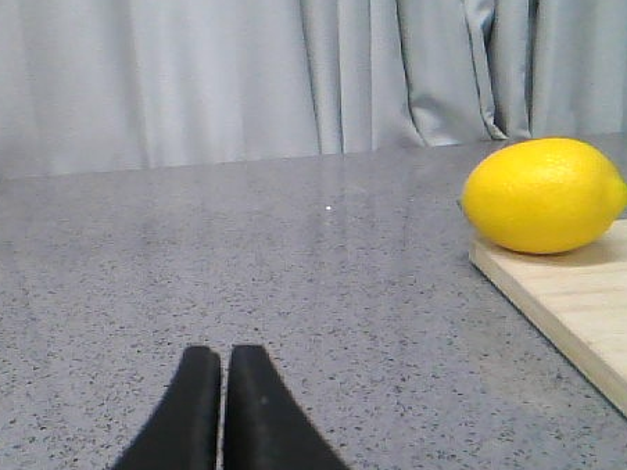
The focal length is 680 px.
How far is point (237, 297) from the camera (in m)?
0.429
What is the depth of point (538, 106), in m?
0.766
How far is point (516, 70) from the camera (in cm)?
74.4
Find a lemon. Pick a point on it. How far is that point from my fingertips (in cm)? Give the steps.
Where the fingertips would meet: pixel (223, 393), depth ≈ 11.6 cm
Lemon: pixel (550, 193), depth ≈ 37.2 cm
Ahead = object depth − fingertip depth = 37.2 − 11.6 = 25.6 cm
Right of the fingertips ≈ 17.6 cm
Down from the fingertips ≈ -3.6 cm
Distance = √(ahead² + right² + down²) = √(25.6² + 17.6² + (-3.6)²) = 31.3 cm
